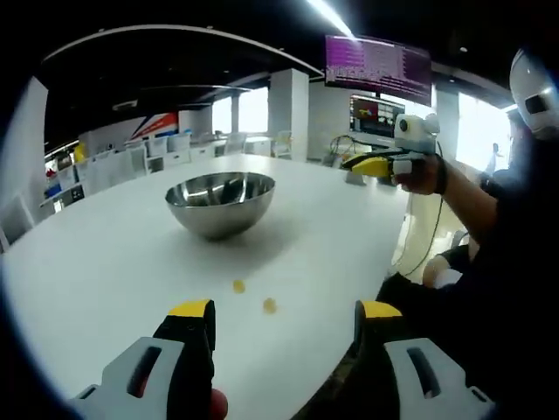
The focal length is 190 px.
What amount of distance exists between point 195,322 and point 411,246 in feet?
6.55

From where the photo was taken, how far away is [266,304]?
0.20m

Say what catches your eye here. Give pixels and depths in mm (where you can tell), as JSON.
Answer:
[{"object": "lit screen", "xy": [377, 68], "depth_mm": 648}, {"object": "white table", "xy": [106, 262]}, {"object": "stainless steel bowl", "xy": [220, 204]}]

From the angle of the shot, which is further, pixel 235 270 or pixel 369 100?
pixel 369 100

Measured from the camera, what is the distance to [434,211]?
2.29m

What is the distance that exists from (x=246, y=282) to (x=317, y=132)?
16.983ft

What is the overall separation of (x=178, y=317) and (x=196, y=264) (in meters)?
0.19

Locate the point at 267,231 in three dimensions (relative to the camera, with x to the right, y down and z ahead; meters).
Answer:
(-0.032, 0.034, 0.345)

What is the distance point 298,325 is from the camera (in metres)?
0.17

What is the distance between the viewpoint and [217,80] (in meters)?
4.05

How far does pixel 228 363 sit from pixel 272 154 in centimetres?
349.5

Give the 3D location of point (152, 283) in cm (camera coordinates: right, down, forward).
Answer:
(-18.9, 10.1, 20.0)

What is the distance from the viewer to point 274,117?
422.9 cm

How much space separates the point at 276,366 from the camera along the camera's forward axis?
0.13 meters

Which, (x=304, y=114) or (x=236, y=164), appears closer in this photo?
(x=236, y=164)

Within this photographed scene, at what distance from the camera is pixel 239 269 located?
0.821ft

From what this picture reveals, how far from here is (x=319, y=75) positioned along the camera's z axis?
3940mm

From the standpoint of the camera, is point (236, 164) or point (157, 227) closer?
point (157, 227)
